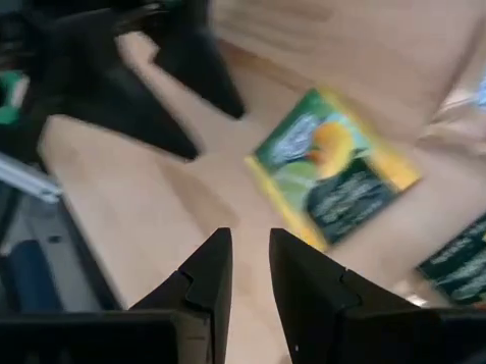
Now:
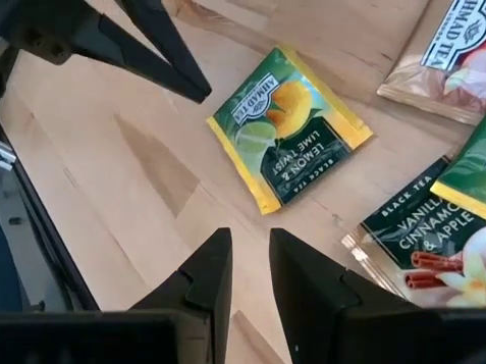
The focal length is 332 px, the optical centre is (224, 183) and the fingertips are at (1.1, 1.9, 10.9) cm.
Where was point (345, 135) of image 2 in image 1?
[392, 176]
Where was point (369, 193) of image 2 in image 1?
[422, 237]
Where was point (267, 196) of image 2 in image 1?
[313, 235]
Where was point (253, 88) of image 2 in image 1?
[293, 127]
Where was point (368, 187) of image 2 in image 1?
[420, 230]
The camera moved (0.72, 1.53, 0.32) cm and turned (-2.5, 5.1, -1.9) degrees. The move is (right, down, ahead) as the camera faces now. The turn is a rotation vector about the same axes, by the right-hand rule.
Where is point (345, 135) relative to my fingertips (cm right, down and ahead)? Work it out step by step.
Match in image 1: (392, 176)
Lens distortion: small
With the camera's turn undone = (392, 176) rotated by (2.5, -5.1, 1.9) degrees = (357, 167)
Parallax in y = 167 − 135 = 32 px
Pixels from centre = 167 − 183 = -16 px
Depth = (focal length × move down − pixels from centre × move ahead) ÷ parallax = (332 × 1.53 − (-16) × 0.32) ÷ 32 = (507.96 − (-5.12)) ÷ 32 = 513.08 ÷ 32 = 16.0 cm
Right of the camera = (x − centre x) × depth ÷ focal length = (345 − 224) × 16.0 ÷ 332 = 5.8 cm
Down from the camera = (y − centre y) × depth ÷ focal length = (135 − 183) × 16.0 ÷ 332 = -2.3 cm
From the fingertips = (right, down, depth) − fingertips = (5.8, -2.3, 16.0) − (1.1, 1.9, 10.9) = (4.7, -4.2, 5.1) cm
Between the fingers? no
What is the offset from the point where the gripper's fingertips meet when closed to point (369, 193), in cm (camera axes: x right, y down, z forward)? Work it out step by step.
Match in image 1: (422, 237)
Lens distortion: small
With the camera's turn undone = (422, 237) rotated by (2.5, -5.1, 1.9) degrees = (381, 226)
Parallax in y = 226 − 193 = 33 px
Pixels from centre = 226 − 183 = 43 px
Depth = (focal length × move down − pixels from centre × move ahead) ÷ parallax = (332 × 1.53 − 43 × 0.32) ÷ 33 = (507.96 − 13.76) ÷ 33 = 494.2 ÷ 33 = 15.0 cm
Right of the camera = (x − centre x) × depth ÷ focal length = (369 − 224) × 15.0 ÷ 332 = 6.6 cm
Down from the camera = (y − centre y) × depth ÷ focal length = (193 − 183) × 15.0 ÷ 332 = 0.5 cm
From the fingertips = (right, down, depth) − fingertips = (6.6, 0.5, 15.0) − (1.1, 1.9, 10.9) = (5.5, -1.4, 4.1) cm
Between the fingers? no
